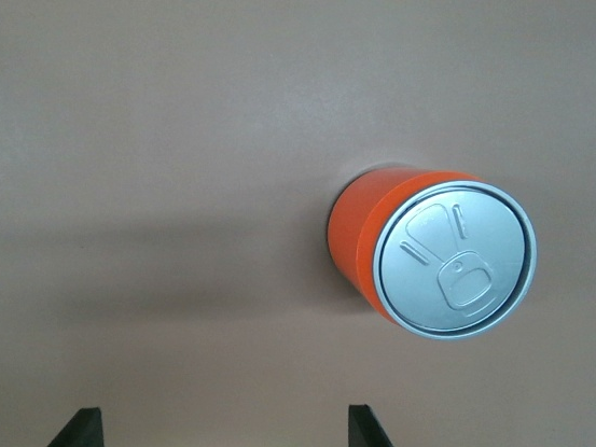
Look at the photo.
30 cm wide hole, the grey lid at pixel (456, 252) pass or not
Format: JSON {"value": true}
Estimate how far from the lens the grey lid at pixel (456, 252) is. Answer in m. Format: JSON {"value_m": 0.416}
